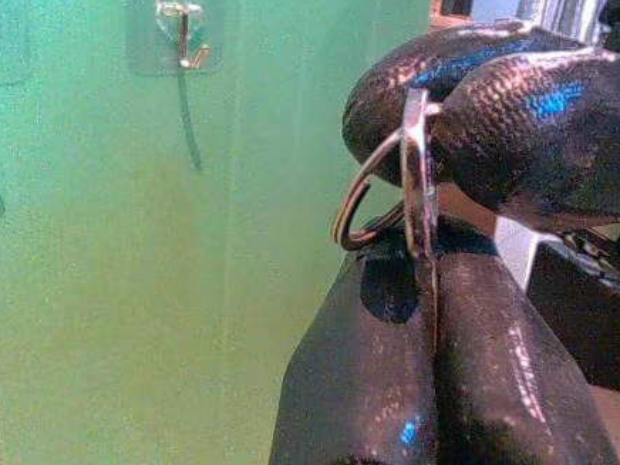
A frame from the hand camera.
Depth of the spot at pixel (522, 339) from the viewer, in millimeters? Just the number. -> 64
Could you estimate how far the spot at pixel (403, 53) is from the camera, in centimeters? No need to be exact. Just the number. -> 9
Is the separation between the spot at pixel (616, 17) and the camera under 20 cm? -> Yes
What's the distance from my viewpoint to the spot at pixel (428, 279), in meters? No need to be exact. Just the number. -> 0.07
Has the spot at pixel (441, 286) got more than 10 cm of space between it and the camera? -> No
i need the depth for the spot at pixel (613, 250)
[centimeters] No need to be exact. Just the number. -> 12
